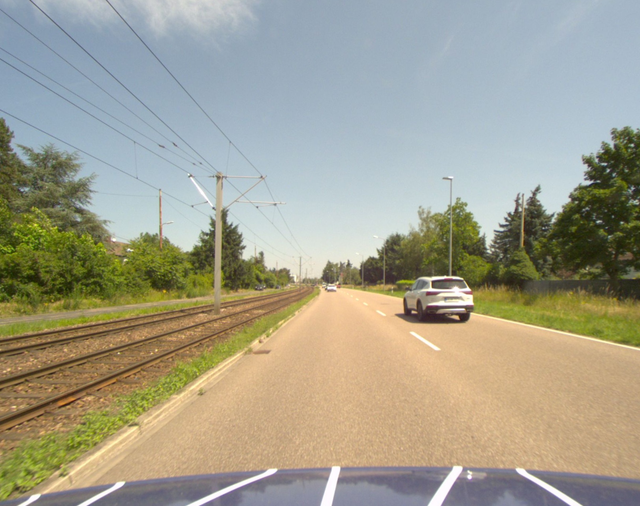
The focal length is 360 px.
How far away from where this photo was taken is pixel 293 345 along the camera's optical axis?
385 inches

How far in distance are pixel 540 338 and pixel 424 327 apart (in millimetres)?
3984

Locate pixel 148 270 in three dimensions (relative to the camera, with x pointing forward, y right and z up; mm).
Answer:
(34613, -15947, -1847)

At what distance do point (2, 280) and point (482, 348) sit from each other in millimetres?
24309

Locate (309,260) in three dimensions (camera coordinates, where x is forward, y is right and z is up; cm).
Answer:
(7580, -204, -175)

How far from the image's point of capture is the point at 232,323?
15928 mm

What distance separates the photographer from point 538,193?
3842cm

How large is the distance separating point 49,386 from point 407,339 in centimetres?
845

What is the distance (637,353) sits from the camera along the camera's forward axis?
25.1 ft

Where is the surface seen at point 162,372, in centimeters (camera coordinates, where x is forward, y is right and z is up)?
(711, -310, -239)

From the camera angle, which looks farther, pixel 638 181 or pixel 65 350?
pixel 638 181

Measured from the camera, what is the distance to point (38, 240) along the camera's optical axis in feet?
79.7

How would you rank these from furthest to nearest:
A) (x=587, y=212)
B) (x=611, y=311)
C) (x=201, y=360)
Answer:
(x=587, y=212) → (x=611, y=311) → (x=201, y=360)

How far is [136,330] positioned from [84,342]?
2673mm

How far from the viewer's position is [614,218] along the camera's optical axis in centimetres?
1872

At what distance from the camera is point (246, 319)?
17.9m

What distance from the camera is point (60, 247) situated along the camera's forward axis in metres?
24.4

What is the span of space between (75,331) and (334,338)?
858 cm

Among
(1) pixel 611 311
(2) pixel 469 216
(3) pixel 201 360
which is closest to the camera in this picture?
(3) pixel 201 360

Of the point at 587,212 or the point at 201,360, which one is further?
the point at 587,212

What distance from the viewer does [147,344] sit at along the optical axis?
9894mm

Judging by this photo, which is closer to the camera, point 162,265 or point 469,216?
point 162,265

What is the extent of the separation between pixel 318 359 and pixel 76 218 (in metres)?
46.2
